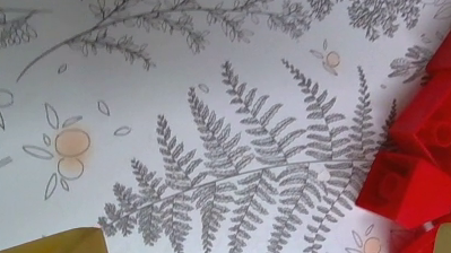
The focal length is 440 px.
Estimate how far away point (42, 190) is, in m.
0.170
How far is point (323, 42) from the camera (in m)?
0.220
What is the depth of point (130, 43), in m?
0.184
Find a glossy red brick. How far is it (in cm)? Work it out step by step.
Position in the image: (406, 190)
Endpoints: (370, 172), (450, 209)
Size in pixels = sqrt((450 - 370)^2 + (209 - 172)^2) = 88 px
Actual size: about 4.1 cm
Depth = focal length * actual size / size in pixels = 440 * 4.1 / 88 = 20.5 cm
